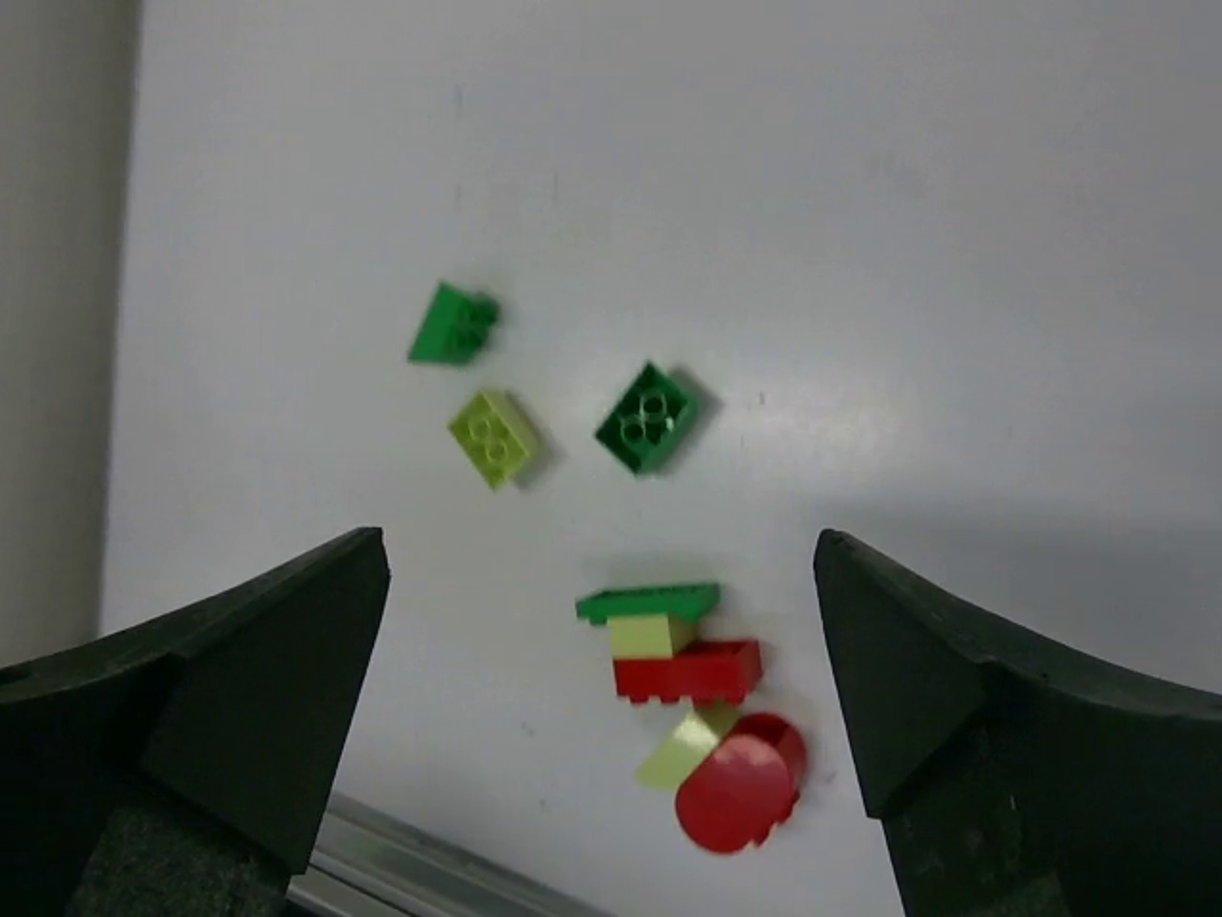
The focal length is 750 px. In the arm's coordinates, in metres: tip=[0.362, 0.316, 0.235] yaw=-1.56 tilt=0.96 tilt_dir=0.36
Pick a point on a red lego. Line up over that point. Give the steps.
Red lego: at (715, 669)
Where the gripper would land: (826, 500)
Error right in the picture ≈ -0.043 m
Error up in the picture ≈ -0.075 m
Picture right, in the arm's axes = (cos(yaw), sin(yaw)) = (cos(-1.56), sin(-1.56)) = (0.011, -1.000)
Picture up, in the arm's axes = (-sin(yaw), cos(yaw)) = (1.000, 0.011)
Move = error right × picture right + error up × picture up = -0.043 × (0.011, -1.000) + (-0.075) × (1.000, 0.011) = (-0.075, 0.042) m
New position = tip + move = (0.362, 0.316) + (-0.075, 0.042) = (0.287, 0.358) m
Length of the move = √((-0.075)² + 0.042²) = 0.086 m
Lined up before the move (within 0.02 m)? 0.086 ≥ 0.02, so no
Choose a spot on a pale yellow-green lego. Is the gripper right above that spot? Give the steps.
Pale yellow-green lego: at (701, 730)
Where the gripper would land: (826, 500)
Error right in the picture ≈ -0.049 m
Error up in the picture ≈ -0.102 m
Picture right, in the arm's axes = (cos(yaw), sin(yaw)) = (cos(-1.56), sin(-1.56)) = (0.011, -1.000)
Picture up, in the arm's axes = (-sin(yaw), cos(yaw)) = (1.000, 0.011)
Move = error right × picture right + error up × picture up = -0.049 × (0.011, -1.000) + (-0.102) × (1.000, 0.011) = (-0.103, 0.048) m
New position = tip + move = (0.362, 0.316) + (-0.103, 0.048) = (0.259, 0.364) m
Length of the move = √((-0.103)² + 0.048²) = 0.114 m
Lined up (within 0.02 m)? 0.114 ≥ 0.02, so no
